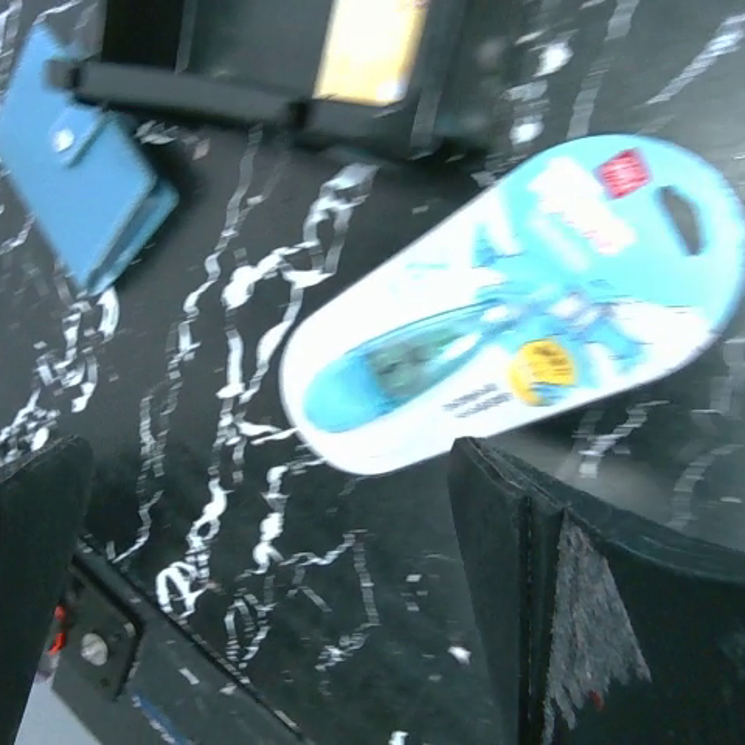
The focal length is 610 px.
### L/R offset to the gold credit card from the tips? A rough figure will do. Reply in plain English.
Roughly 3 cm to the right for the gold credit card.

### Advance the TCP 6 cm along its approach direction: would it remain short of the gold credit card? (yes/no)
Yes.

